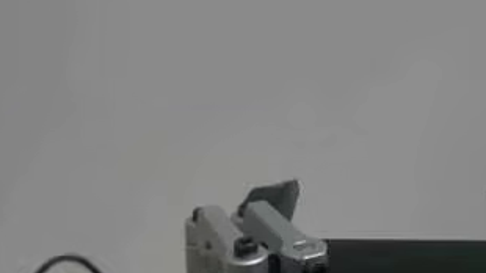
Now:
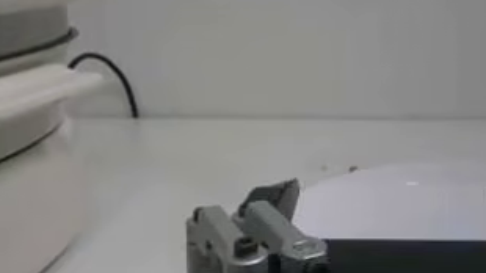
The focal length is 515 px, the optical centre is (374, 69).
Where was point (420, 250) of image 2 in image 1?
on the gripper
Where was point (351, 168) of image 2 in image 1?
out of view
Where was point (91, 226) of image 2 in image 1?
out of view
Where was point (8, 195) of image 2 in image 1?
out of view
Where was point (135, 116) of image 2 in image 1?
out of view
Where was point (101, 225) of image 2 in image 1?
out of view
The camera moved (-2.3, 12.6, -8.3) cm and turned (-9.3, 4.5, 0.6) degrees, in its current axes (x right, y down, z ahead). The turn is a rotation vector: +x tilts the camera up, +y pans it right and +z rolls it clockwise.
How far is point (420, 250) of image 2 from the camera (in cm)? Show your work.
In image 1: it moves with the camera, so can't triangulate
Depth by eye ~ 15.9 cm
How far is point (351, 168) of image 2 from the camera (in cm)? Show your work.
In image 1: out of view, so can't triangulate
Depth by eye ~ 51.3 cm
